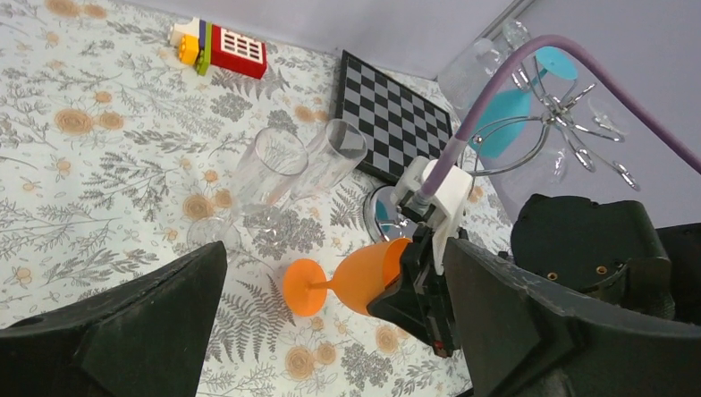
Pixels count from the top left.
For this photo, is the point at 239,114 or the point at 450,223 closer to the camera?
the point at 450,223
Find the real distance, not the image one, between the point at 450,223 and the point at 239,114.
457 mm
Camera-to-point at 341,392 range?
486 mm
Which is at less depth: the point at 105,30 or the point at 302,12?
the point at 105,30
